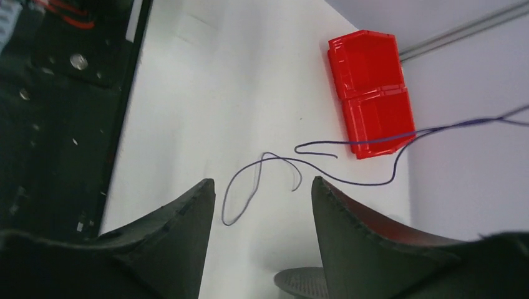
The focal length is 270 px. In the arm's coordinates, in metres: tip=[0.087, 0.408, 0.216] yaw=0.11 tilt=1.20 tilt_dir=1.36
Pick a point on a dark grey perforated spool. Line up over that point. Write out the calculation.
Dark grey perforated spool: pixel (300, 280)
Spot straight below the gripper: (153, 196)
Error right in the picture ≈ 0.176 m
Error up in the picture ≈ -0.106 m
Picture right, in the arm's axes = (cos(yaw), sin(yaw)) = (cos(0.11), sin(0.11)) = (0.994, 0.110)
Picture up, in the arm's axes = (-sin(yaw), cos(yaw)) = (-0.110, 0.994)
Move = error right × picture right + error up × picture up = 0.176 × (0.994, 0.110) + (-0.106) × (-0.110, 0.994) = (0.187, -0.086) m
New position = tip + move = (0.087, 0.408) + (0.187, -0.086) = (0.274, 0.322) m
Length of the move = √(0.187² + (-0.086)²) = 0.206 m
Lined up before moving (within 0.02 m)? 0.206 ≥ 0.02, so no
